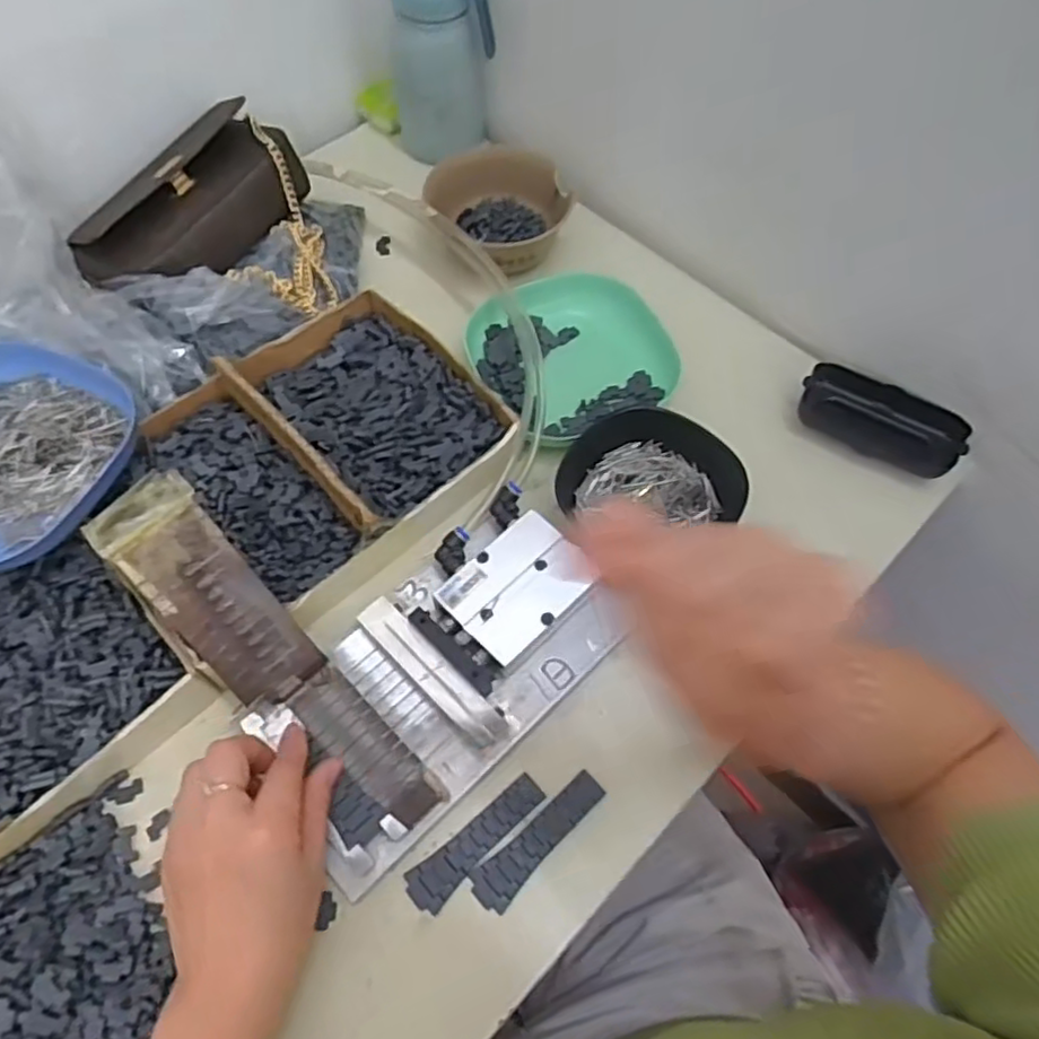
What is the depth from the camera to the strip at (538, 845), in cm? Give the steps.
Opposite edges: (589, 774), (478, 902)
Physical size parallel to the image plane ≈ 9.2 cm
Size in pixels = √((589 - 478)² + (902 - 774)²) = 169 px
Focal length ≈ 740 px
Distance from the camera = focal length · physical size / size in pixels = 740 · 9.2 / 169 = 40.3 cm
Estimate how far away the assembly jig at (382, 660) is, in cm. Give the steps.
Opposite edges: (148, 473), (418, 843)
Physical size parallel to the image plane ≈ 25.4 cm
Size in pixels = √((418 - 148)² + (843 - 473)²) = 458 px
Distance from the camera = focal length · physical size / size in pixels = 740 · 25.4 / 458 = 41.0 cm
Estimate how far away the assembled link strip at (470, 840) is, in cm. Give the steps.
Opposite edges: (533, 781), (412, 902)
Physical size parallel to the image plane ≈ 9.3 cm
Size in pixels = √((533 - 412)² + (902 - 781)²) = 171 px
Distance from the camera = focal length · physical size / size in pixels = 740 · 9.3 / 171 = 40.2 cm
